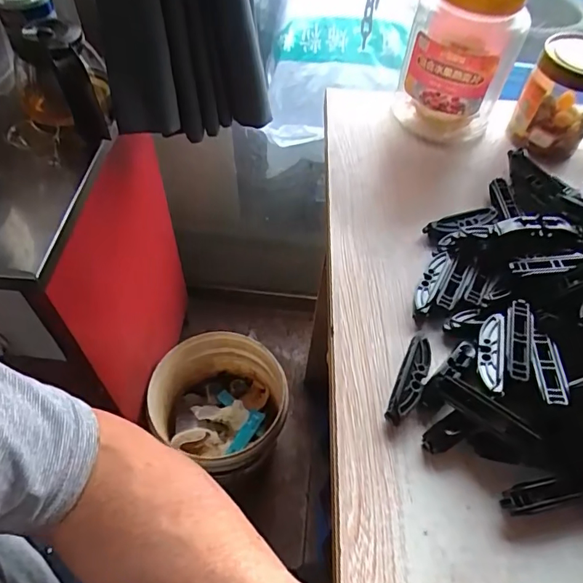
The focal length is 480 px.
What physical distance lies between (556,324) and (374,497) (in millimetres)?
196

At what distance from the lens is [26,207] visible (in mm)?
632

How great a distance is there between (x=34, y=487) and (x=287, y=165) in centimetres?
93.9

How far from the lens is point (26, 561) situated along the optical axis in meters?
0.379

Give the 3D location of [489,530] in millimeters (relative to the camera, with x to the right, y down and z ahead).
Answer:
(133, 160, 317)

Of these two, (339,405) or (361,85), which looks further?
(361,85)

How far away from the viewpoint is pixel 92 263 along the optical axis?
2.892 ft

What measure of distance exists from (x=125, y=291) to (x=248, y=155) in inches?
14.83

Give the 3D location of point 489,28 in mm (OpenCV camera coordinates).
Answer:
(217, -288, 519)

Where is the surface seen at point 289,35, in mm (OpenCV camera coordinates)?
(-4, -607, 1135)

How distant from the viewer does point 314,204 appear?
1.268m

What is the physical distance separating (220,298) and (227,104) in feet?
2.225

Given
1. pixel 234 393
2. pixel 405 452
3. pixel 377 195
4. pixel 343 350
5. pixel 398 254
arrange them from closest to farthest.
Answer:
pixel 405 452 < pixel 343 350 < pixel 398 254 < pixel 377 195 < pixel 234 393

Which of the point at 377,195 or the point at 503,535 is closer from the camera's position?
the point at 503,535

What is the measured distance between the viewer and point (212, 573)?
10.36 inches

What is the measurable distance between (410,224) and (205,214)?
0.855 m

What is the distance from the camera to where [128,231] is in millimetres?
852

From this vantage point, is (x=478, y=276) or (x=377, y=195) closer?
(x=478, y=276)

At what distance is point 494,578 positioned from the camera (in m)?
0.302

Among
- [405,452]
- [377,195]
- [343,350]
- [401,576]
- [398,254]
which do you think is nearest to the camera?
[401,576]

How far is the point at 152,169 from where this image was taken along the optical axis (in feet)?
2.411

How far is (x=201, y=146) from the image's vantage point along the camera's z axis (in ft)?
3.182

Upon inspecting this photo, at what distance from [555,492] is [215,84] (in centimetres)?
56.2
